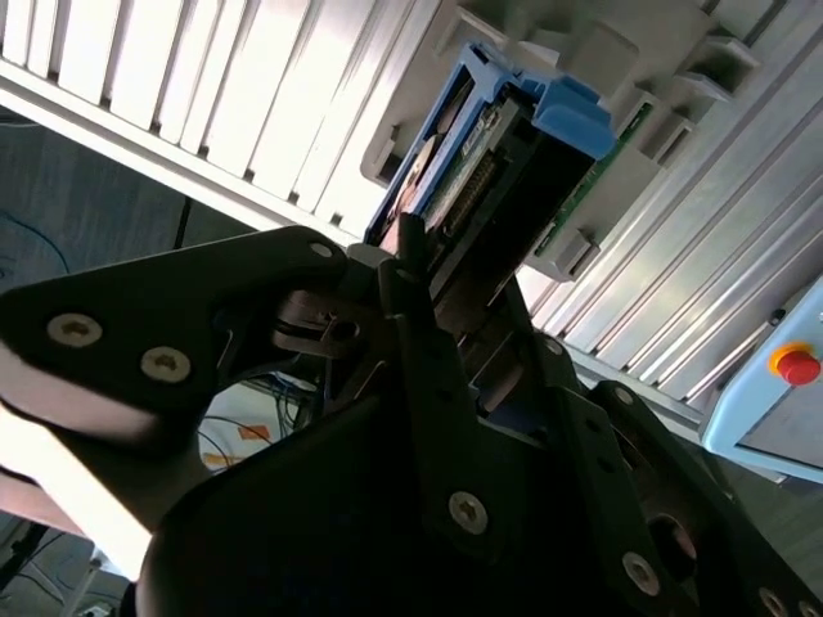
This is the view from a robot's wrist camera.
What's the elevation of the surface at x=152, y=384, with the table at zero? 14.1 in
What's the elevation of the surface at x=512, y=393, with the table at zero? 12.4 in
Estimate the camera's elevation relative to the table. 16.1 in
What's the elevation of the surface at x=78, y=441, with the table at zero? 14.3 in
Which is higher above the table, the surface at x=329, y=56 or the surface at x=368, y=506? the surface at x=368, y=506
